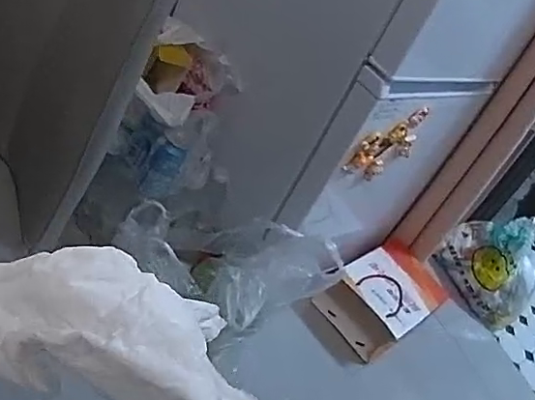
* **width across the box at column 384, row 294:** 19 cm
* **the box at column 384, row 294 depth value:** 126 cm
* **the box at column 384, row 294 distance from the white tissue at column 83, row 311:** 120 cm
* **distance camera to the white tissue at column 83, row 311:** 14 cm
